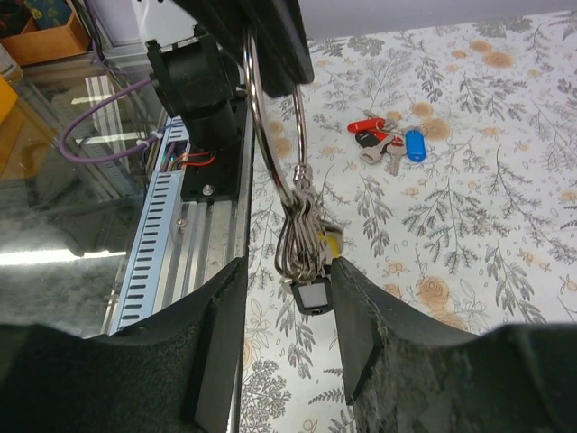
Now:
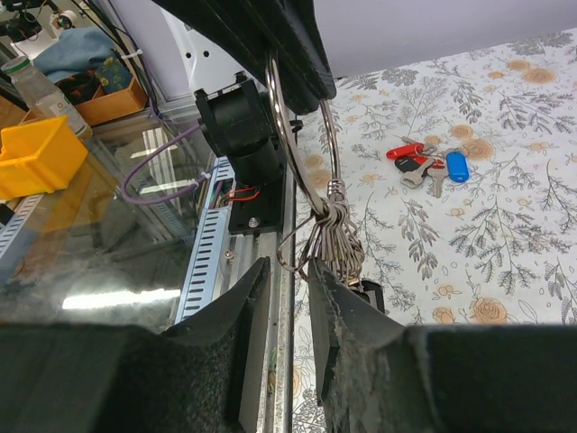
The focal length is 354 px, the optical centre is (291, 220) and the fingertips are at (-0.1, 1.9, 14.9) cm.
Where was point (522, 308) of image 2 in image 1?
[463, 287]
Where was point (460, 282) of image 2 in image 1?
[409, 261]
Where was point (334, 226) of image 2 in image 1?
[304, 217]
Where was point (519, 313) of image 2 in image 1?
[460, 292]
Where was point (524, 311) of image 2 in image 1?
[464, 290]
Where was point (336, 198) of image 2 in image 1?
[303, 184]
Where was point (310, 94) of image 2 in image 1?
[287, 77]
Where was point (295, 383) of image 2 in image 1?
[245, 355]
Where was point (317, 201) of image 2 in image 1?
[289, 194]
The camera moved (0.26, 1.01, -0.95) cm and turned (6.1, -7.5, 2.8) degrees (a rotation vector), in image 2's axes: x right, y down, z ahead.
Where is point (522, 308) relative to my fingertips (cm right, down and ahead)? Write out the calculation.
In image 1: (463, 287)
Lens distortion: small
Without the rotation = (463, 287) rotated by (-6.1, 7.5, -2.8) degrees = (535, 323)
Shift in y = 323 - 308 = 15 px
Pixels from centre = 323 - 220 = 103 px
Depth = (focal length * move down - pixels from centre * move ahead) / shift = (354 * 1.01 - 103 * (-0.95)) / 15 = (357.54 - (-97.85)) / 15 = 455.39 / 15 = 30.4 cm
Right of the camera ≈ 20.1 cm
Down from the camera ≈ 7.7 cm
From the fingertips = (right, down, depth) - fingertips = (20.1, 7.7, 30.4) - (-0.1, 1.9, 14.9) = (20.2, 5.8, 15.5) cm
If I closed now, would that point be between the fingertips? no
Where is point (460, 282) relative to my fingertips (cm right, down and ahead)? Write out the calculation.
In image 1: (409, 261)
Lens distortion: small, but the parallax is too slight for a reliable depth
Depth ≈ 33.6 cm
Right of the camera = (x - centre x) * depth / focal length = (460 - 291) * 33.6 / 354 = 16.0 cm
Down from the camera = (y - centre y) * depth / focal length = (282 - 220) * 33.6 / 354 = 5.9 cm
From the fingertips = (right, down, depth) - fingertips = (16.0, 5.9, 33.6) - (-0.1, 1.9, 14.9) = (16.1, 4.0, 18.7) cm
If I closed now, would that point be between the fingertips? no
